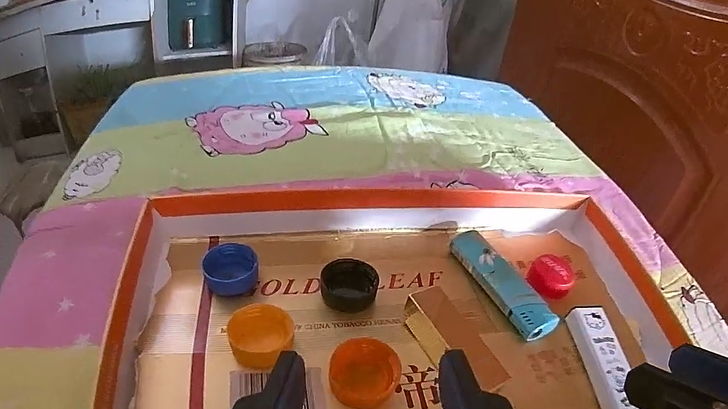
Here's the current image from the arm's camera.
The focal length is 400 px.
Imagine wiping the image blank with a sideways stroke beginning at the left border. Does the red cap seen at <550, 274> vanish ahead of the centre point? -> no
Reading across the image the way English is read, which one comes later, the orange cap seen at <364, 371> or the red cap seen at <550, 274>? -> the red cap
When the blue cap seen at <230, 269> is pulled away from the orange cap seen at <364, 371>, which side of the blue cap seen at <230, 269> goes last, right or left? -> right
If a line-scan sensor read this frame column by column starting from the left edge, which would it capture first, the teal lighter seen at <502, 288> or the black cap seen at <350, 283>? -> the black cap
